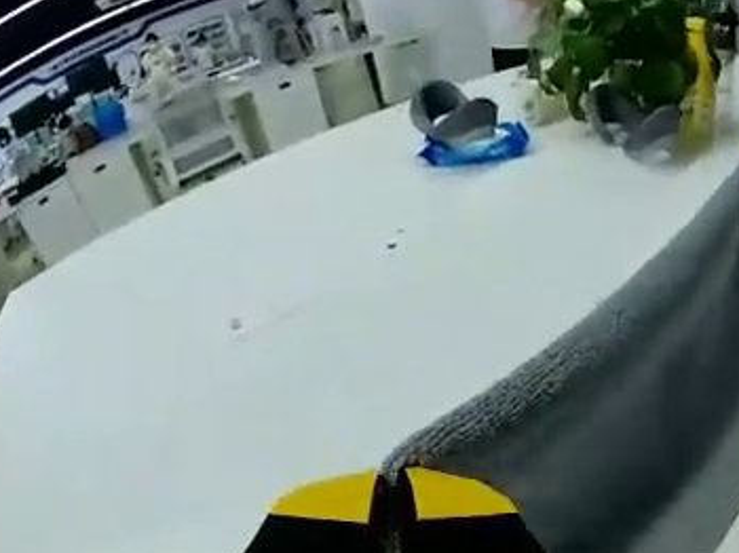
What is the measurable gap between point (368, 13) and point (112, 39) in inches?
150.88

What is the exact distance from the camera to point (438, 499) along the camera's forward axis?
90mm

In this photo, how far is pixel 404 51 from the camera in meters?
3.298

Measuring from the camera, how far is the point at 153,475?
320 millimetres

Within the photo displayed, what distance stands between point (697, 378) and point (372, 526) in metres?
0.186

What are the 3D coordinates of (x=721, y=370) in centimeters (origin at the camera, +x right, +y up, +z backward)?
(18.9, -5.3, -18.4)

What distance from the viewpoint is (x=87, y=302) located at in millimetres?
628

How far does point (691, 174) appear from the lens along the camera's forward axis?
1.618 ft

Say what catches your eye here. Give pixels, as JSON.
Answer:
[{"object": "grey towel", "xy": [657, 385]}]

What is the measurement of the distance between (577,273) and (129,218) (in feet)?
8.256

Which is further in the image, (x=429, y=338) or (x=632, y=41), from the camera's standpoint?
(x=632, y=41)

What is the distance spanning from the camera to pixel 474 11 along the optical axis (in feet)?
9.466

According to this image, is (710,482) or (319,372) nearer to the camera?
(710,482)

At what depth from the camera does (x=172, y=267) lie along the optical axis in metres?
0.640

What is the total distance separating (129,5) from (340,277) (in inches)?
252.32

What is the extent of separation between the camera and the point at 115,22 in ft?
15.219

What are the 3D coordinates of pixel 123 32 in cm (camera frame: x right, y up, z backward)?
(-344.4, 325.4, -476.8)

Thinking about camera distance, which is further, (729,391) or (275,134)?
(275,134)
